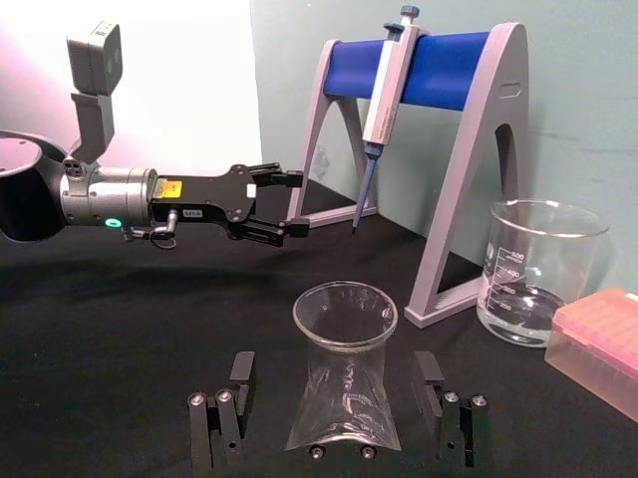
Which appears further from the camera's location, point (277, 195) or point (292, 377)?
point (277, 195)

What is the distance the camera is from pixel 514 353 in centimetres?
35.6

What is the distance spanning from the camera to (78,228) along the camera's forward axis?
24.89 inches

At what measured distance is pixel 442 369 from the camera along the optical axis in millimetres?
338

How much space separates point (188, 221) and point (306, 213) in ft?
1.104

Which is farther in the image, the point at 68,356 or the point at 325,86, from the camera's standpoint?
the point at 325,86

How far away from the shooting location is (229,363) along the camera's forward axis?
1.136 feet

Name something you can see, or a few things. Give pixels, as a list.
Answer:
- glass (344, 382)

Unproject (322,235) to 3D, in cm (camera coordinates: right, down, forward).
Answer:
(0.9, -0.6, 60.1)

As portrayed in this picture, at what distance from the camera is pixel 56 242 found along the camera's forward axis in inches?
23.05

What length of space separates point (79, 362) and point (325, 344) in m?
0.301

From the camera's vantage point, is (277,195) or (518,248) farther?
(277,195)

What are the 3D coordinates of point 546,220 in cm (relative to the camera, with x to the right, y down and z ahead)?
(22.2, -1.8, 37.6)

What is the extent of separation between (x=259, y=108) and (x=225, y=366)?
87.4 centimetres

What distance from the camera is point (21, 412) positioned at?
0.299m

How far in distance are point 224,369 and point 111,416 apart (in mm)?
91

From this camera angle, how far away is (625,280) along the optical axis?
0.361 metres

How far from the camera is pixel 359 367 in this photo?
156 millimetres
